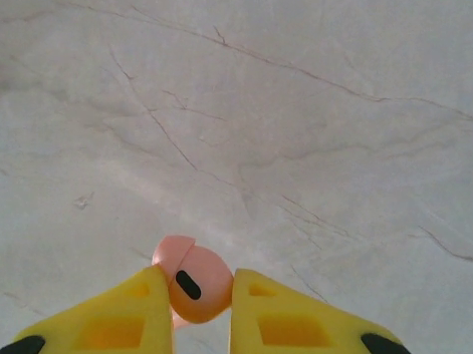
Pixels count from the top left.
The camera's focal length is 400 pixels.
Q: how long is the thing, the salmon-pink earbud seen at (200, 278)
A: Somewhere around 1.9 centimetres.
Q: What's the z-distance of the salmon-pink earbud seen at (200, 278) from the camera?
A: Around 8.4 centimetres.
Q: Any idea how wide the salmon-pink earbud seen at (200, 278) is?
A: It's about 1.3 centimetres across.
